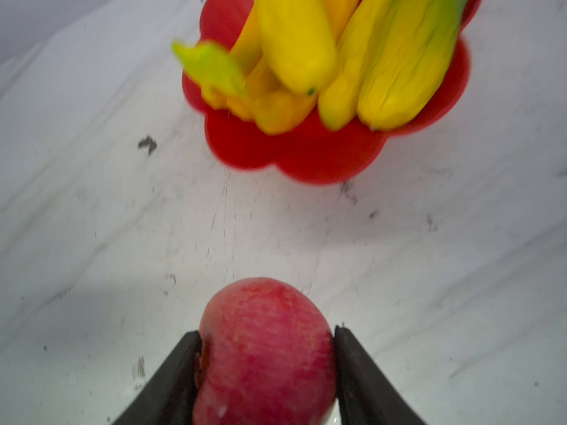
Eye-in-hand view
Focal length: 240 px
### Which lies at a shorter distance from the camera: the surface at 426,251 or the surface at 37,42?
the surface at 426,251

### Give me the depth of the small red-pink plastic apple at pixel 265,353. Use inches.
3.1 inches

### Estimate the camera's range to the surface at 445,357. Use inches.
7.6 inches

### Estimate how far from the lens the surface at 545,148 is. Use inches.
7.9 inches

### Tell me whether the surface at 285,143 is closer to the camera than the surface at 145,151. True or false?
true

